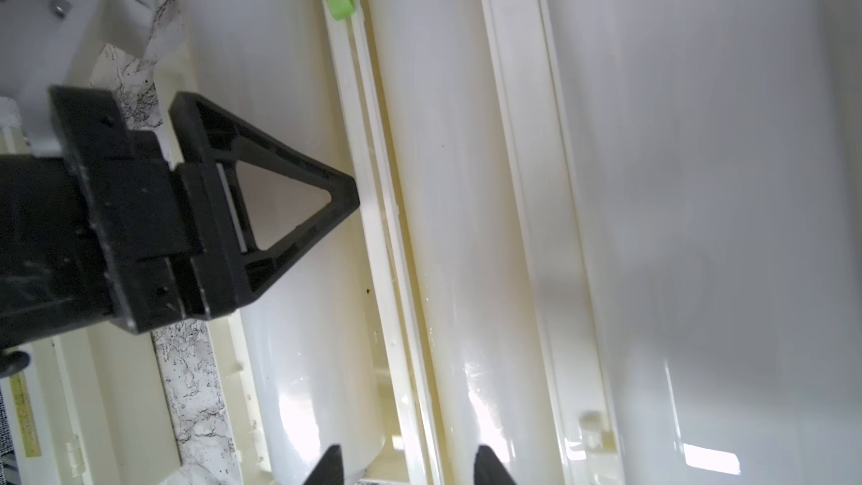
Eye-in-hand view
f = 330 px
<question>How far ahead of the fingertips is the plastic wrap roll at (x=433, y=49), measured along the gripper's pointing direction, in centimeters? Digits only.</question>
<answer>11.5</answer>
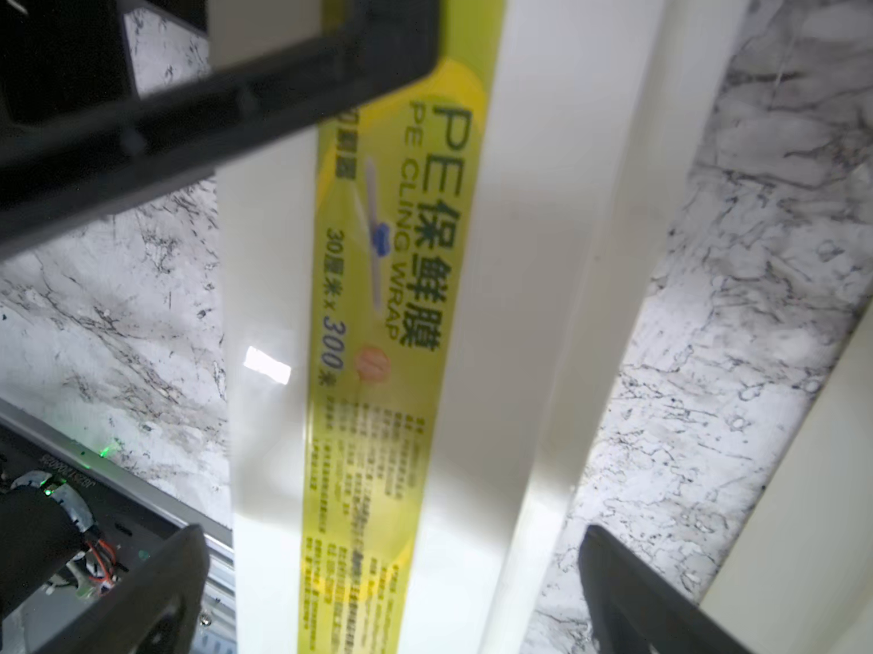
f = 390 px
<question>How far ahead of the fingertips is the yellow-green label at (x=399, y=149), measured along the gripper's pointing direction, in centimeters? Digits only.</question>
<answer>0.9</answer>
